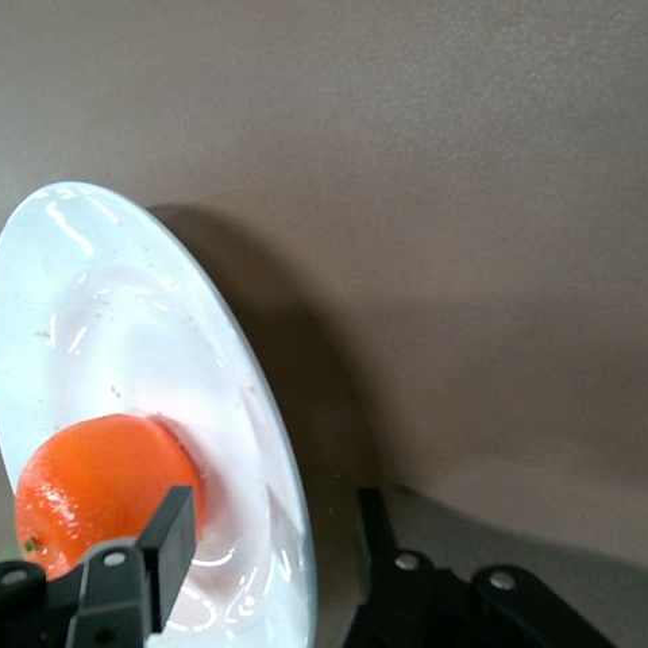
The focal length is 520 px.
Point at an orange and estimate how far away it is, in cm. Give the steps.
Position in the image: (93, 485)
Endpoints: (15, 517), (190, 458)
Apparent span = √((190 − 15)² + (517 − 458)²) = 185 px
Actual span ≈ 6.8 cm
Depth = focal length × actual span / apparent span = 520 × 6.8 / 185 = 19.1 cm
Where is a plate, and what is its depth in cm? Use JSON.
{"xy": [105, 317], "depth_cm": 23.1}
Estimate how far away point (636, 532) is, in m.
0.12
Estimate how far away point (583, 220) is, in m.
0.12
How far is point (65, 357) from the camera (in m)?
0.25
